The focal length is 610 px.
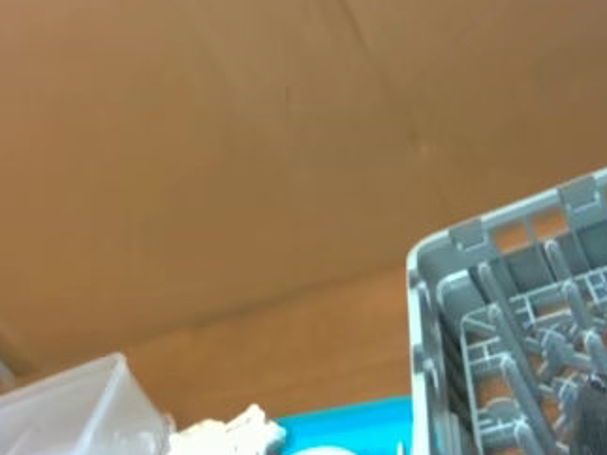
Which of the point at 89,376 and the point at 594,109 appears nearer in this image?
the point at 594,109

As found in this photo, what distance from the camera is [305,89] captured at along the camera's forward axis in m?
0.643

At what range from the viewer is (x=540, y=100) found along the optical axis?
1.952ft

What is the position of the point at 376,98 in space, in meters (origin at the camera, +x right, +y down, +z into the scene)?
(0.076, -0.135, 0.632)

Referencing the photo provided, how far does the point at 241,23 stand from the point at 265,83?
0.226 feet

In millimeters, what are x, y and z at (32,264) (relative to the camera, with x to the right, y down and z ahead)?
(-406, 54, 903)

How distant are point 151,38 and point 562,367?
51.1cm

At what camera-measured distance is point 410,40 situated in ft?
1.938

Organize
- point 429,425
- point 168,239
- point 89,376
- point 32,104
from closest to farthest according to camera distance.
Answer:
point 429,425 → point 89,376 → point 32,104 → point 168,239

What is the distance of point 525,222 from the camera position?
52.5 cm

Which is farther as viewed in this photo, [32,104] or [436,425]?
[32,104]

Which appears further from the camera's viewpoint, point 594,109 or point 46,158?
point 46,158

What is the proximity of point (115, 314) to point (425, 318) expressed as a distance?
0.583 m

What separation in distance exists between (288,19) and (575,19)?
0.885 feet

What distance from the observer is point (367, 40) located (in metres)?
0.600

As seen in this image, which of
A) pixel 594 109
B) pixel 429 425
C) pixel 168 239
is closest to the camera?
pixel 429 425

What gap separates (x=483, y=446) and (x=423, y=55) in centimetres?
35.7

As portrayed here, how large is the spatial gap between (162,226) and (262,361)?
22.1 cm

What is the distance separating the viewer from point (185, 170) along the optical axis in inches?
29.00

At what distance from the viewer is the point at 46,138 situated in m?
0.763

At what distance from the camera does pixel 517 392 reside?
0.407 metres

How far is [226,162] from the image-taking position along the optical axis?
2.353 ft

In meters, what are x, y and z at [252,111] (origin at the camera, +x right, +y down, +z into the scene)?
(-0.057, -0.130, 0.672)
